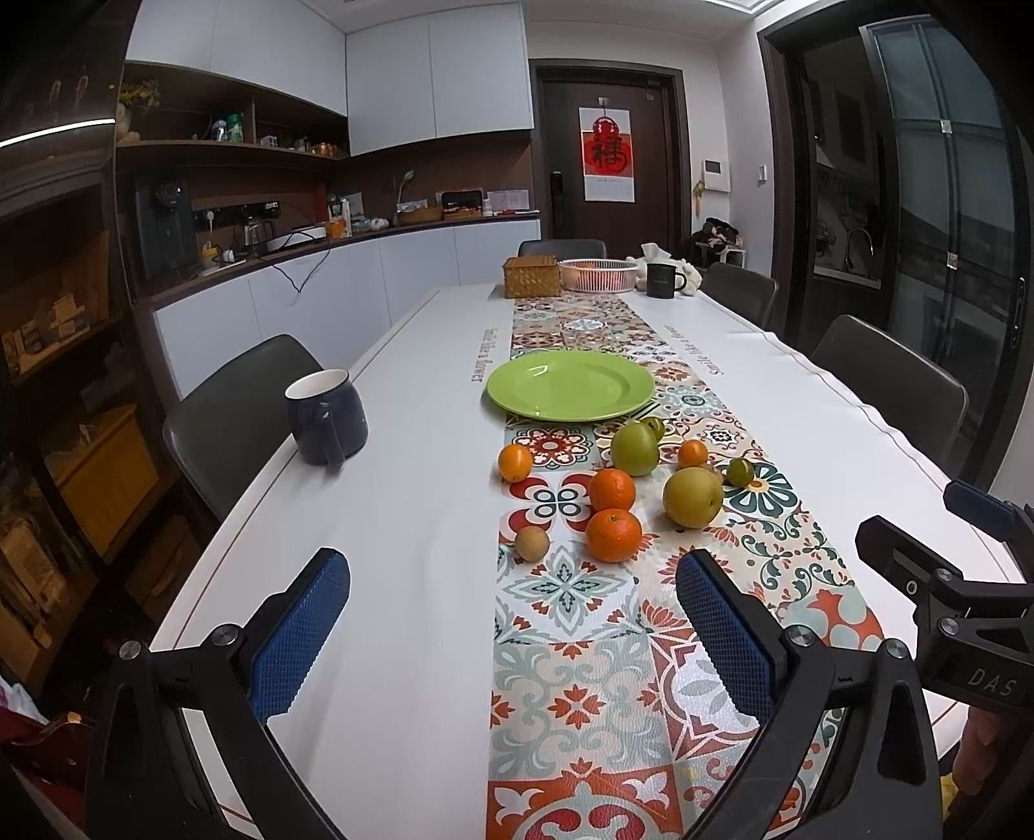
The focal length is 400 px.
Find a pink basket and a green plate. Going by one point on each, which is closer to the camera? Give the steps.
Pink basket: pixel (580, 275), depth: about 109.3 cm
Green plate: pixel (561, 386), depth: about 53.6 cm
Comparison: 53.6 < 109.3
Closer: green plate
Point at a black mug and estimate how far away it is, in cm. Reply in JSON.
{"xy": [324, 406], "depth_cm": 38.4}
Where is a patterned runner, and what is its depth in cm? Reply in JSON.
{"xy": [619, 730], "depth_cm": 17.2}
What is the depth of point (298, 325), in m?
1.229
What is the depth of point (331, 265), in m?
1.425
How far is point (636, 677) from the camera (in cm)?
20.0
